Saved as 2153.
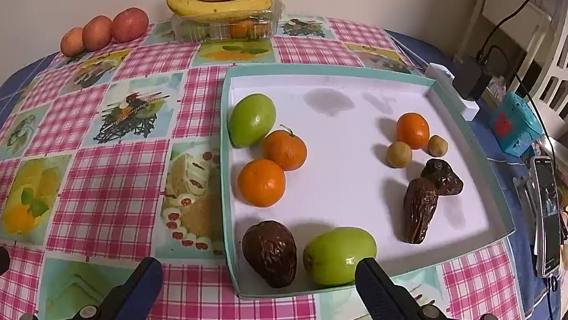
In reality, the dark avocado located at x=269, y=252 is four centimetres wide.
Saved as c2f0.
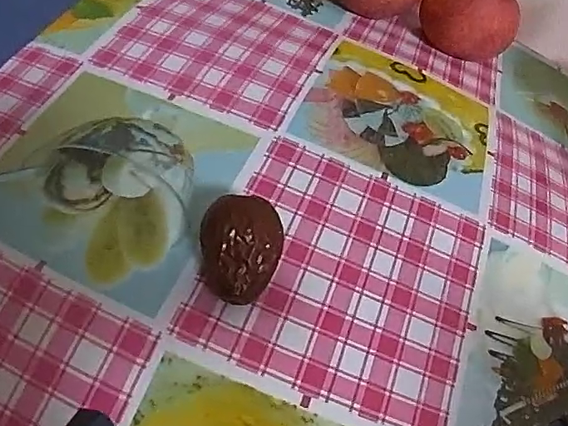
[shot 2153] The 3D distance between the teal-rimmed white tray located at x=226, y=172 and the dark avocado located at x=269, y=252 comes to seven centimetres.
